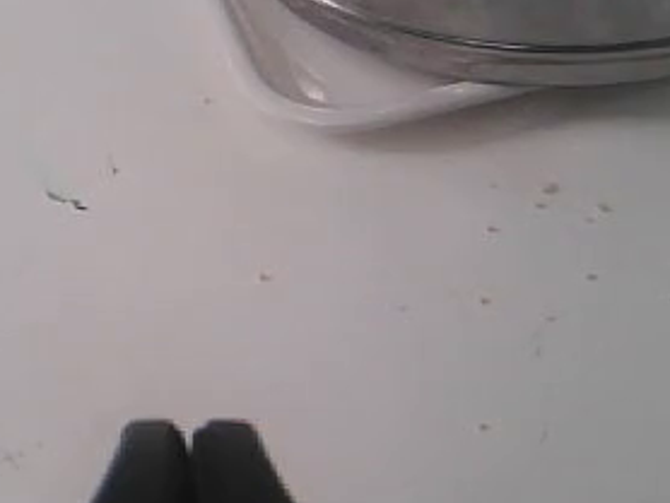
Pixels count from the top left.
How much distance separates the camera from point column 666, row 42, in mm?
317 mm
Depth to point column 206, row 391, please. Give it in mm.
276 mm
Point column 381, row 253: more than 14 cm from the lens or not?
yep
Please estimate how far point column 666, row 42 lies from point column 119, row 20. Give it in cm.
16.5 cm
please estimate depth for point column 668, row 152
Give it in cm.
33.3 cm
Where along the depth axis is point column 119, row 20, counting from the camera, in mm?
376 mm
